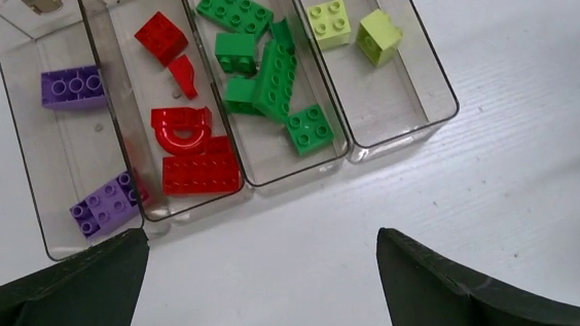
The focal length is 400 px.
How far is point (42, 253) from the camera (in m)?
0.355
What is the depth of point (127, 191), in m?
0.338
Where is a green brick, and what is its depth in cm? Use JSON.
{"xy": [226, 7], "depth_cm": 35.4}
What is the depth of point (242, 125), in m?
0.350
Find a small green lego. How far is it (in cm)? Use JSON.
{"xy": [379, 37], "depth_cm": 31.7}
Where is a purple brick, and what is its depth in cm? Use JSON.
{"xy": [69, 88], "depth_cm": 35.1}
